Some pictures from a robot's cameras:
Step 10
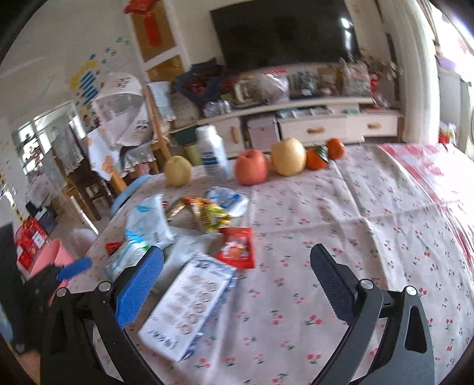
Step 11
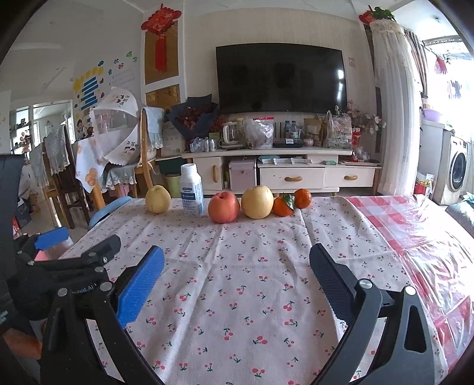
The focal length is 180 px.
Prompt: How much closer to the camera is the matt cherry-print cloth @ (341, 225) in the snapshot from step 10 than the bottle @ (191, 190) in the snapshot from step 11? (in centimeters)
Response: 20.1 centimeters

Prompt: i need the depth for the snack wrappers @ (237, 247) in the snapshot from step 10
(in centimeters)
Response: 24.7 centimeters

